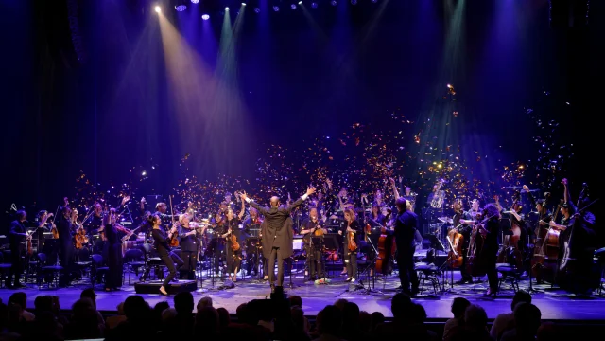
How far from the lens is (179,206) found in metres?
18.6

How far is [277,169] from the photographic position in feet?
65.3

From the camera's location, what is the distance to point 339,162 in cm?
1956

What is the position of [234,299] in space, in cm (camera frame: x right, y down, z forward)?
(-133, 255, 1099)

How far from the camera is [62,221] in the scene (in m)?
13.3

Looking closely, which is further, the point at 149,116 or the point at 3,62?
the point at 149,116

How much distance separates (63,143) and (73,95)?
162 centimetres

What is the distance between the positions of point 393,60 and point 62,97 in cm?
1111

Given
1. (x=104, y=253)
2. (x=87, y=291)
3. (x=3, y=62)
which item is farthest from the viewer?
(x=3, y=62)

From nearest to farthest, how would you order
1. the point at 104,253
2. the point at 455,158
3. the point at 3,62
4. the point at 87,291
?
the point at 87,291
the point at 104,253
the point at 3,62
the point at 455,158

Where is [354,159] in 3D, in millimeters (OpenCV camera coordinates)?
(1804, -374, 19156)

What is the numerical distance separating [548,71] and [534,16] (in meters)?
1.80

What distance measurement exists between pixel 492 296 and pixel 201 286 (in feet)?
20.7

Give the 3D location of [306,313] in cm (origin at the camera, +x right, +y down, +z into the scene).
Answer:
(7, 223, 873)

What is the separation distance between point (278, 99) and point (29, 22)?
852 centimetres

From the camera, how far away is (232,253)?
14.1 metres

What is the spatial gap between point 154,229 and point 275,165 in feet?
29.6

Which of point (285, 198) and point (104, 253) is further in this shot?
point (285, 198)

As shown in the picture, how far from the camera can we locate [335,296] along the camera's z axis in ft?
36.8

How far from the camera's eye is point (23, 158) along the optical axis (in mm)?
16422

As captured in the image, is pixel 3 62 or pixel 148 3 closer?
pixel 3 62

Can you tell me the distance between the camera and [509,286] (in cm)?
1218

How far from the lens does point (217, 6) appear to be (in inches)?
771
